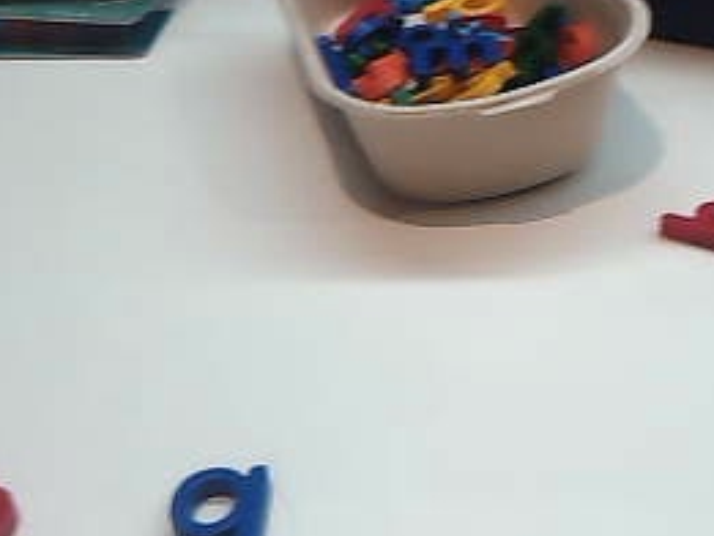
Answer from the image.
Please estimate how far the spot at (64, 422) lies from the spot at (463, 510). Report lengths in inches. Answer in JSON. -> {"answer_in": 4.4}
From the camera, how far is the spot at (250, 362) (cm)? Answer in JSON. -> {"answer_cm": 35.5}
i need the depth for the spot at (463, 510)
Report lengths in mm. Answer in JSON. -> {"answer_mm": 301}
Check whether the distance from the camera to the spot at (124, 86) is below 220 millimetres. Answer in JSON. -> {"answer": false}
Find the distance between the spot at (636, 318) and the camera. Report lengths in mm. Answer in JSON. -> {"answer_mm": 355}
